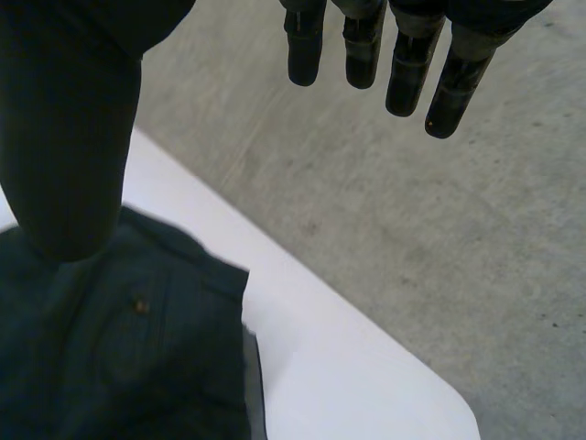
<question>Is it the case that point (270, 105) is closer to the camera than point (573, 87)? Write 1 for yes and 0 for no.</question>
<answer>0</answer>
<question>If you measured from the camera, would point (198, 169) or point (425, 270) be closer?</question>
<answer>point (425, 270)</answer>
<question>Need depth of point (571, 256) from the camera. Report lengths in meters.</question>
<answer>around 0.584 meters</answer>
